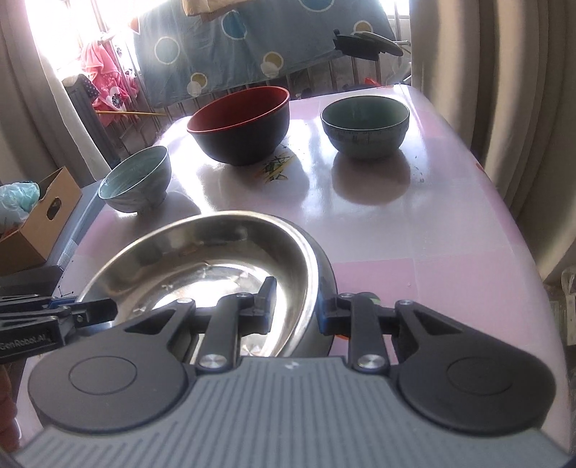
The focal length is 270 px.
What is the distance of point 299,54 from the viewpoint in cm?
145.1

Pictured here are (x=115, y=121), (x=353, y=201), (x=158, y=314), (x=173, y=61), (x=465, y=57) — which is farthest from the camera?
(x=115, y=121)

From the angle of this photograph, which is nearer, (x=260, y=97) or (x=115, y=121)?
(x=260, y=97)

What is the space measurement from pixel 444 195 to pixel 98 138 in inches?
80.23

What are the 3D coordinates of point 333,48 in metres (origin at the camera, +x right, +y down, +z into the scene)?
(0.232, -1.039, 1.368)

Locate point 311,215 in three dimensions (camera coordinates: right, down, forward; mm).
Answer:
(20, -8, 313)

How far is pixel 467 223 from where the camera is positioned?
0.25 metres

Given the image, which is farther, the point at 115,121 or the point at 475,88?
the point at 115,121

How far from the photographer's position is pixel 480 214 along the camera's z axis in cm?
25.6

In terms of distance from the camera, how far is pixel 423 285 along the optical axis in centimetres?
22.2

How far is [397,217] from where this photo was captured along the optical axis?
28.2 centimetres

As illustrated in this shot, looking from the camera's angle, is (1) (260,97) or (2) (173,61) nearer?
(1) (260,97)

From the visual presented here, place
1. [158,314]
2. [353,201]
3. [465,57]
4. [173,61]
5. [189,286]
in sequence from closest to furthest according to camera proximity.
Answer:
[158,314], [189,286], [353,201], [465,57], [173,61]

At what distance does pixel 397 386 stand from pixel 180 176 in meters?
0.47

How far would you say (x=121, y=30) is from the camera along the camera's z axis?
1.53m

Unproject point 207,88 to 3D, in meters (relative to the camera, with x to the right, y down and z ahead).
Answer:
(-0.646, -0.995, 1.764)

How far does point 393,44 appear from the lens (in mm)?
898

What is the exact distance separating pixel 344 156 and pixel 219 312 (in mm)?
334

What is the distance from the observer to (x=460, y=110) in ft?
1.61

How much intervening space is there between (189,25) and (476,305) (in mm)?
2083

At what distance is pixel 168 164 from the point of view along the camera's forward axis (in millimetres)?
389

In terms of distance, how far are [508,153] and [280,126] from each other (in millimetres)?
489

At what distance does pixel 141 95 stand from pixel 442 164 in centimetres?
257.1
